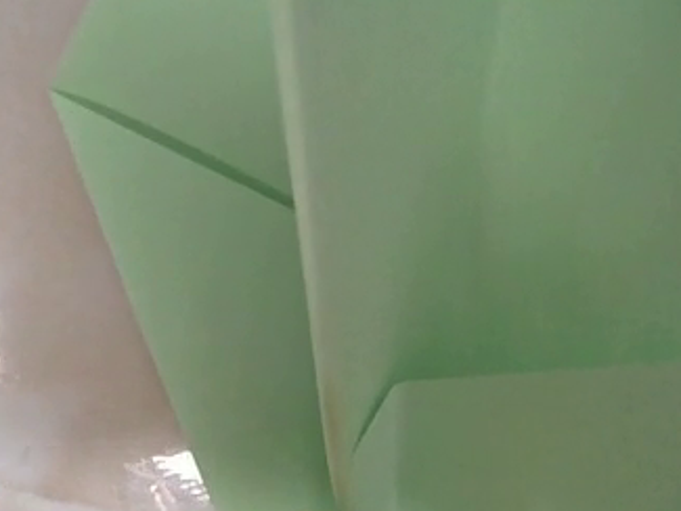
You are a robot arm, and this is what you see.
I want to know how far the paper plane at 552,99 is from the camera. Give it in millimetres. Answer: ~110 millimetres
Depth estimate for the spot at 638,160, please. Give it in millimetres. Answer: ~115 millimetres
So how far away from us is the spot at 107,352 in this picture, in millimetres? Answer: ~106 millimetres
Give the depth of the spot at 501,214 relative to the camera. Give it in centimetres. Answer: ~11.3 centimetres
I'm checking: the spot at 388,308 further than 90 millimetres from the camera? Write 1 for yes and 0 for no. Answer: 1
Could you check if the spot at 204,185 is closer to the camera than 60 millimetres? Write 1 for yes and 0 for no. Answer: 0
